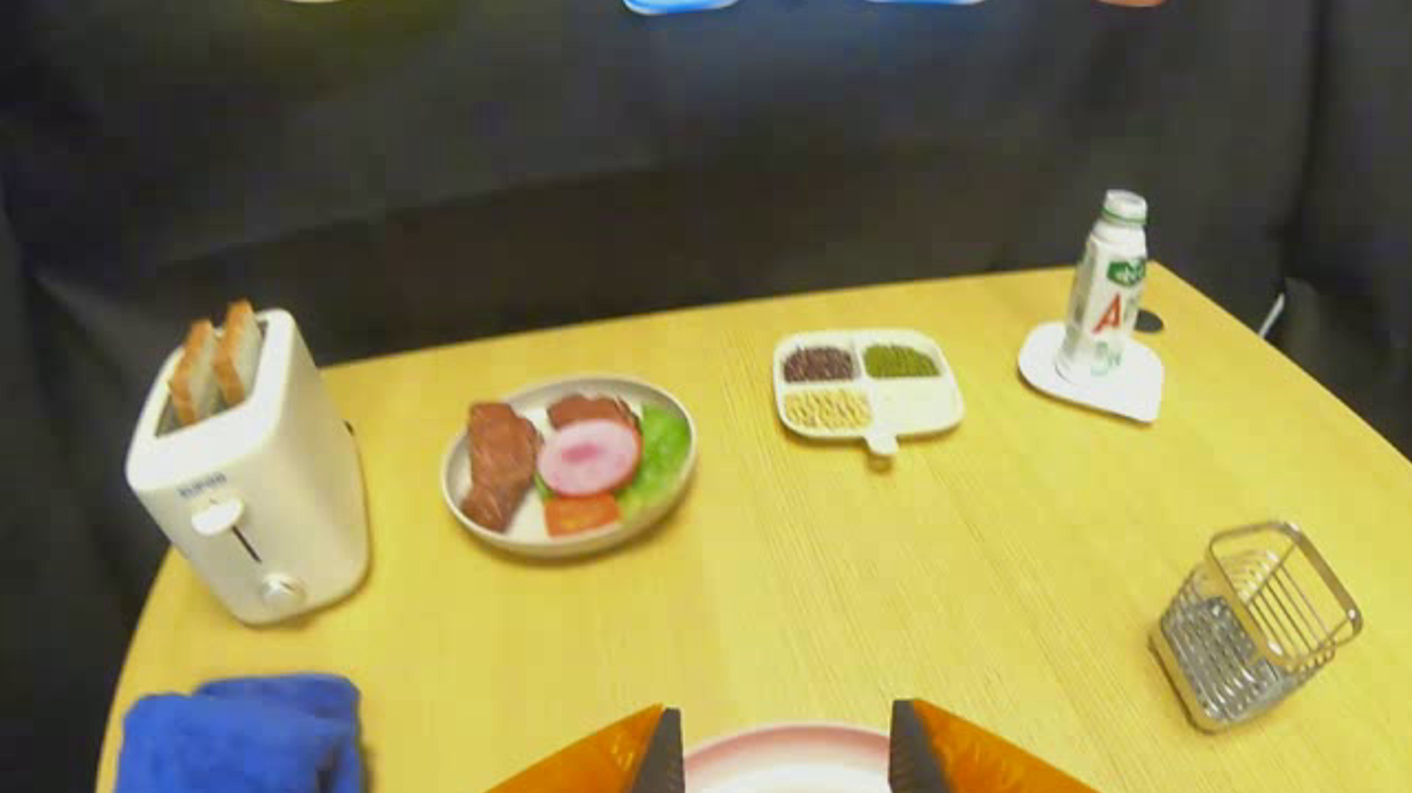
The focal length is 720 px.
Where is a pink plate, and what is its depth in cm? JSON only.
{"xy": [778, 772], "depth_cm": 31.9}
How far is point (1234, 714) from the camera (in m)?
0.319
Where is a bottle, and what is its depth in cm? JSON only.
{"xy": [1111, 272], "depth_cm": 57.1}
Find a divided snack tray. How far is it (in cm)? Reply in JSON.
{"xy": [866, 408], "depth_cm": 58.3}
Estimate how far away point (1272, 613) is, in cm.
37.1
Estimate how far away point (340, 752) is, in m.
0.286
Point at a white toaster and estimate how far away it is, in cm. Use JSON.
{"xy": [250, 474], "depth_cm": 31.2}
